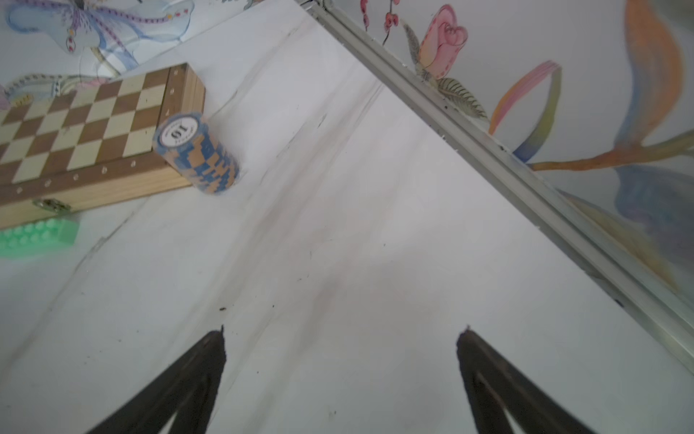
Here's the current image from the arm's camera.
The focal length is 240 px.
Query: The chessboard at (76, 140) — how far ahead of the fingertips along the approach axis (metres)?
Result: 0.154 m
Query: left or right for the chessboard at (76, 140)
Result: left
